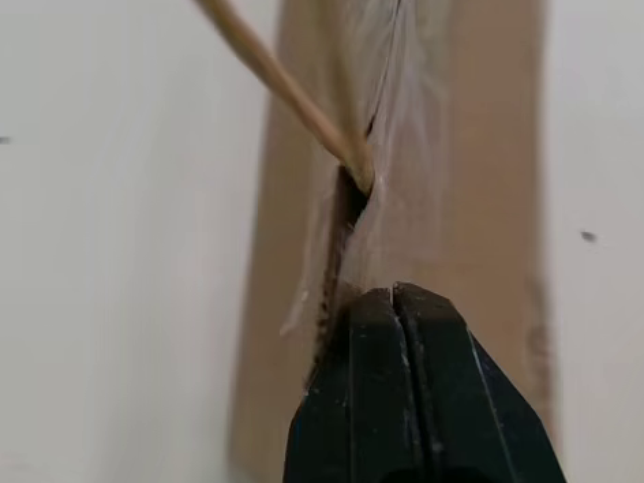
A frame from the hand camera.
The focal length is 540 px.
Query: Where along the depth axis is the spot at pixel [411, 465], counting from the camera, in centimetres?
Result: The camera is 5.7 centimetres from the spot at pixel [411, 465].
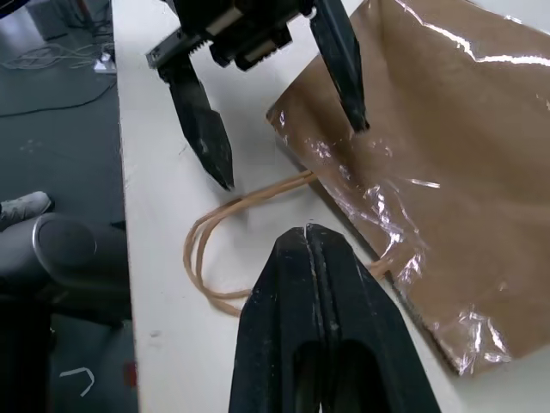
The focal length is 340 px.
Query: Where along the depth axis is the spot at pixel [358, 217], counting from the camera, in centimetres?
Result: The camera is 18.1 centimetres from the spot at pixel [358, 217].
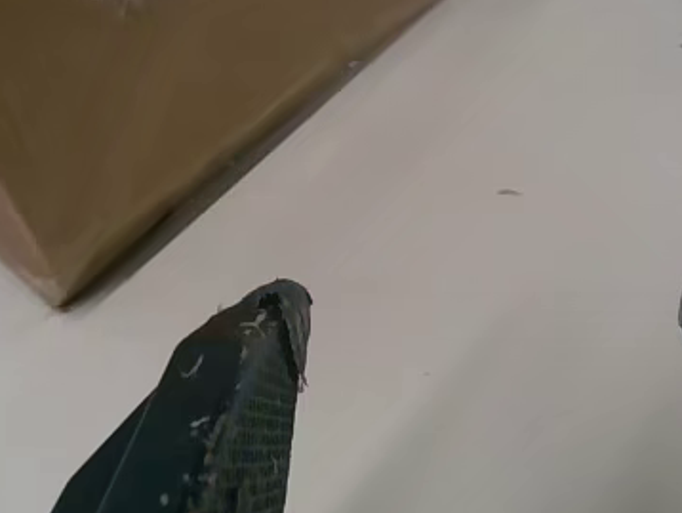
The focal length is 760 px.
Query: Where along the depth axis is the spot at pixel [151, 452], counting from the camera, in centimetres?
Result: The camera is 6.9 centimetres from the spot at pixel [151, 452].
